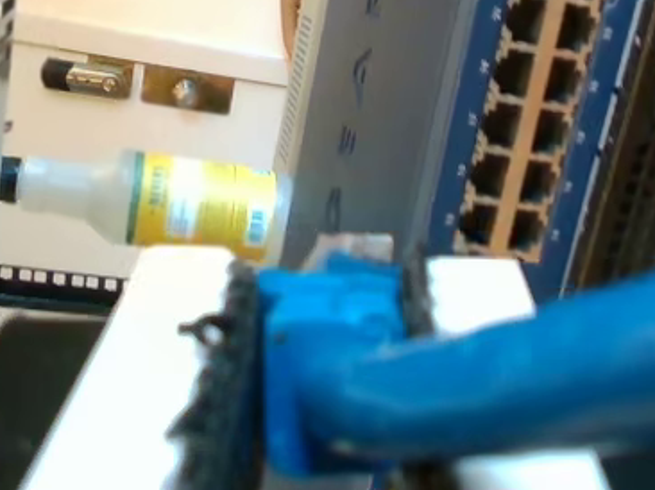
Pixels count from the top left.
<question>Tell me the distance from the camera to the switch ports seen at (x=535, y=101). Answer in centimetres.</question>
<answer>~29.0 cm</answer>
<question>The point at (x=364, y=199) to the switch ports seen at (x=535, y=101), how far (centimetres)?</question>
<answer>~9.5 cm</answer>
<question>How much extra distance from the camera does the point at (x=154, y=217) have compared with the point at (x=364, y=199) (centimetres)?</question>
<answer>~38.0 cm</answer>
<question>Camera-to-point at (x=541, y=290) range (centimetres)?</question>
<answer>~30.6 cm</answer>
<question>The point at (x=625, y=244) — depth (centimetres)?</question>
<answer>~29.9 cm</answer>
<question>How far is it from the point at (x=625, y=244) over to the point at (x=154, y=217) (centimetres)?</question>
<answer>~49.6 cm</answer>
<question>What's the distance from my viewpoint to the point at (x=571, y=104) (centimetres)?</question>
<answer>~29.2 cm</answer>
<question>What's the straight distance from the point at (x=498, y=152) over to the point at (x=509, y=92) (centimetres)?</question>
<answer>~1.6 cm</answer>
